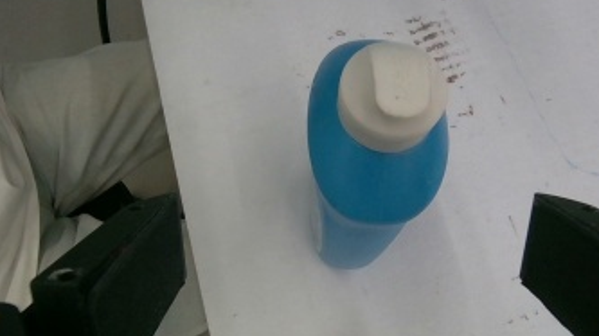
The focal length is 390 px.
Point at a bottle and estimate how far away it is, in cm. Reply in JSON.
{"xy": [378, 135], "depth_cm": 11.6}
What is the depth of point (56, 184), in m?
0.475
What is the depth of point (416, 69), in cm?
10.9
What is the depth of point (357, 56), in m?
0.119
